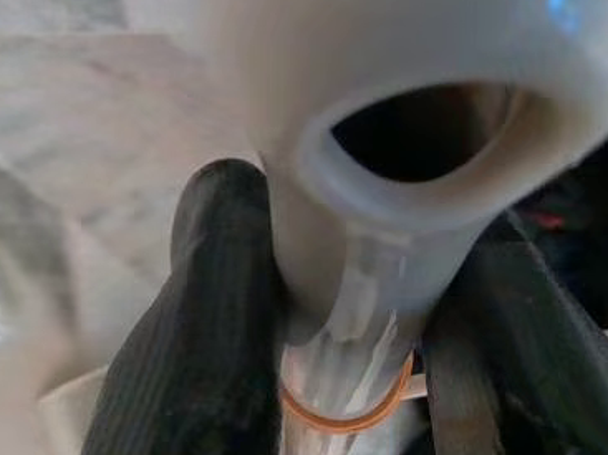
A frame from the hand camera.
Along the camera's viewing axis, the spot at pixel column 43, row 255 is 79.2 centimeters out.
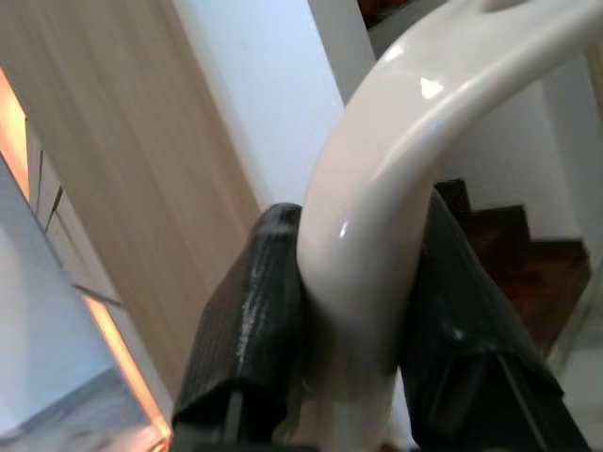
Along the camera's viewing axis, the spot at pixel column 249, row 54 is 85.3 centimeters out.
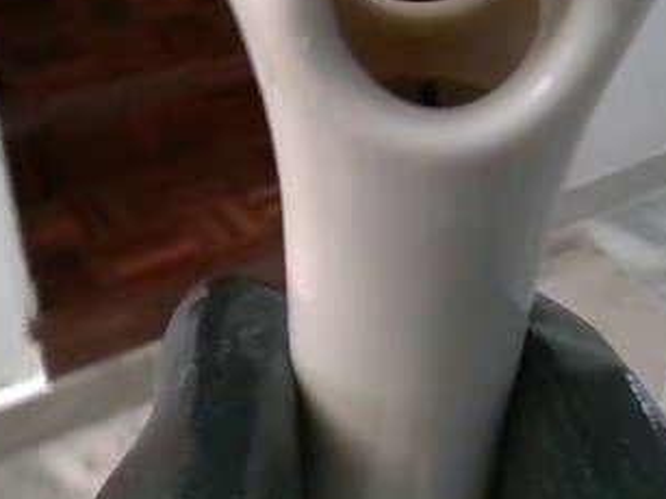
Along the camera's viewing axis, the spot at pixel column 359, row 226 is 6.4 centimeters out.
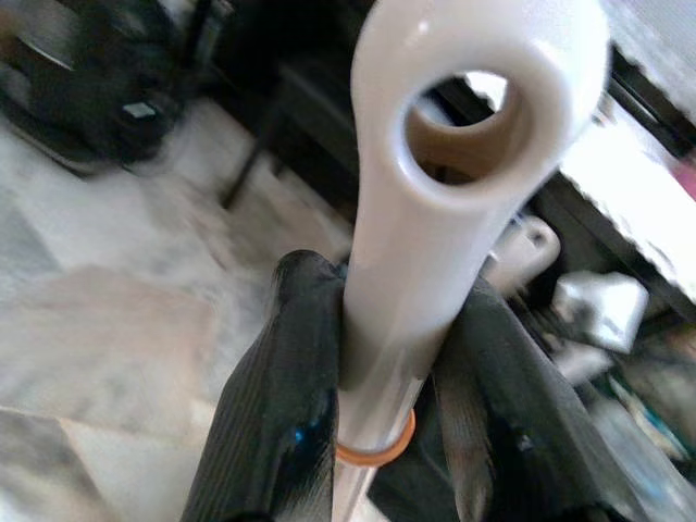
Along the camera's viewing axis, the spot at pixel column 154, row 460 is 77.1 centimeters out.
